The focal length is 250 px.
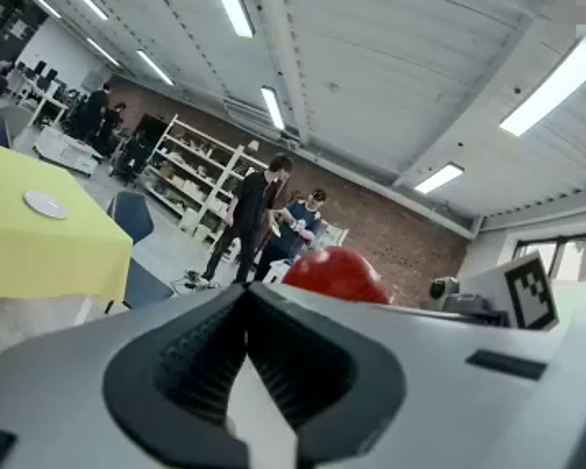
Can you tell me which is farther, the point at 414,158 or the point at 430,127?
the point at 414,158

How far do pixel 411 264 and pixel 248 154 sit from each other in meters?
3.98

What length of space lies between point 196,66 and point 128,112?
192.0 centimetres

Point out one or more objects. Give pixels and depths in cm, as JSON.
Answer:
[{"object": "small white plate", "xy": [48, 207], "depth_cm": 55.2}]

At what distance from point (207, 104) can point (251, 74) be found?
69.25 inches

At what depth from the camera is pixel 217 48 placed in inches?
119.41

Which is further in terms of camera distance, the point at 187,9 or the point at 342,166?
the point at 342,166

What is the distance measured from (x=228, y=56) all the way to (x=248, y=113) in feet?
5.20

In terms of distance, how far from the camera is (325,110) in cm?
362.6

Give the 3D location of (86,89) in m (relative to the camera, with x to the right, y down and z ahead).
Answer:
(-4.295, -2.850, 3.446)

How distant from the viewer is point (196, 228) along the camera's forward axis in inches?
184.92

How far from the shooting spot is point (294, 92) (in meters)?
3.25

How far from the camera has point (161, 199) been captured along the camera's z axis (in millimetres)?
4803

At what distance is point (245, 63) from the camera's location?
10.419 feet

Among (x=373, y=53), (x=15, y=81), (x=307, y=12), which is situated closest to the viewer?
(x=307, y=12)

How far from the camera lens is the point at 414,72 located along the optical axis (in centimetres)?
205.2

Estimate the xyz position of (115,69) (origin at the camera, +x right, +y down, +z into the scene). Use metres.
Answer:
(-3.872, -3.509, 3.763)

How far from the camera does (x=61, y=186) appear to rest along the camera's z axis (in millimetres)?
747
